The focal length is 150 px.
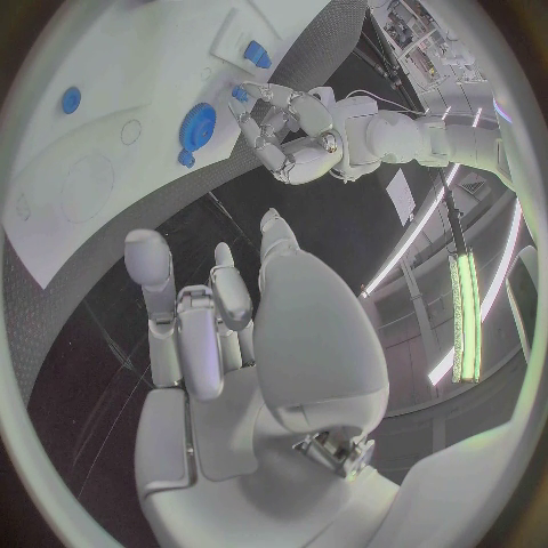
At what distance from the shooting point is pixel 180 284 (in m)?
0.658

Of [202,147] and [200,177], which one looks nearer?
[202,147]

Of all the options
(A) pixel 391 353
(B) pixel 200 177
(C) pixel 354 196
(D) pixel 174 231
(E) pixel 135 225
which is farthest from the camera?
(A) pixel 391 353

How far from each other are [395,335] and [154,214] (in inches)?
122.84

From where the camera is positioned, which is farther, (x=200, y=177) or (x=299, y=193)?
(x=299, y=193)

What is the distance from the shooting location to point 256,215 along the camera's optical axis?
0.957 meters

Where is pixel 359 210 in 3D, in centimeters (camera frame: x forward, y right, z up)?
(88.9, 60.6, 33.6)

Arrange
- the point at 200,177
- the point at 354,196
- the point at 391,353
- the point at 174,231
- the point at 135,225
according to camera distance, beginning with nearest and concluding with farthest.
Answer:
the point at 135,225 → the point at 200,177 → the point at 174,231 → the point at 354,196 → the point at 391,353

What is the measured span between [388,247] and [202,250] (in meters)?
1.266

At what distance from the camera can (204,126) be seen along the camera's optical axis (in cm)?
16.0

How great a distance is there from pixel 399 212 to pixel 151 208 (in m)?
1.340

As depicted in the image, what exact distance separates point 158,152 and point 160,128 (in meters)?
0.029

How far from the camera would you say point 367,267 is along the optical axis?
1004 millimetres

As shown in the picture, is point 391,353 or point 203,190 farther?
point 391,353

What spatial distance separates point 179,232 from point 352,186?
1.045 m

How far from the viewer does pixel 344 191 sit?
0.859 m

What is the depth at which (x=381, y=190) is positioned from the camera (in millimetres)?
822

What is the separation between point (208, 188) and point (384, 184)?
1.093 metres

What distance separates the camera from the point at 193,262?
0.735 metres

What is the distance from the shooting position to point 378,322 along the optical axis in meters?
2.353

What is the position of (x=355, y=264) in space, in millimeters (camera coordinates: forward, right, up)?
(1006, 631, 53)

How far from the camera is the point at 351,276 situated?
3.415ft

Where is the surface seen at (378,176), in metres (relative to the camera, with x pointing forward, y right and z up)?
(0.795, 0.738, 0.521)
